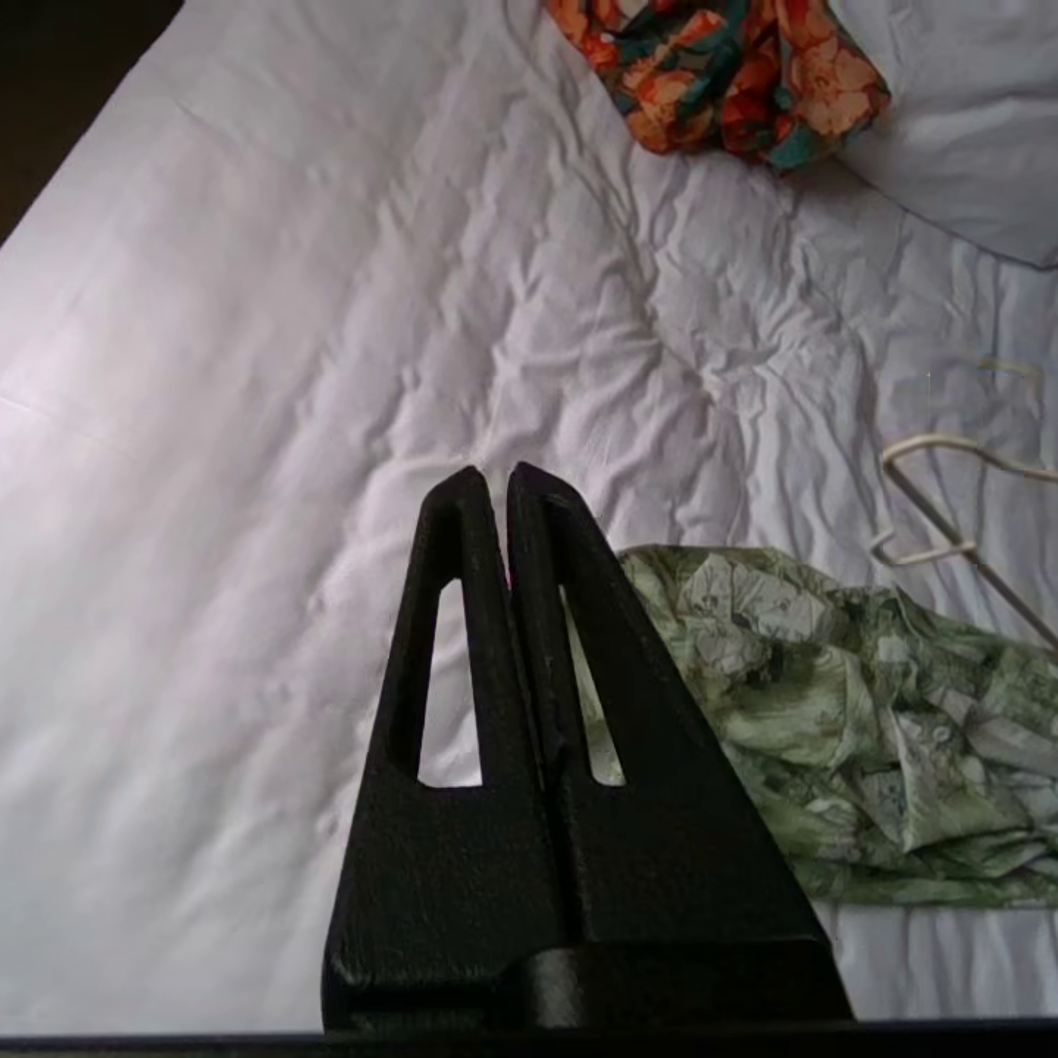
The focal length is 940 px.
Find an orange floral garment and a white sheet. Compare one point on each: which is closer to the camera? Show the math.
Orange floral garment: pixel (742, 75), depth: about 86.0 cm
White sheet: pixel (357, 276), depth: about 73.9 cm
Compare the depths: 73.9 < 86.0
Answer: white sheet
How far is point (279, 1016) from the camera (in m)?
0.54
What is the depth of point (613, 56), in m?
0.89
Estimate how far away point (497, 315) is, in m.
0.78
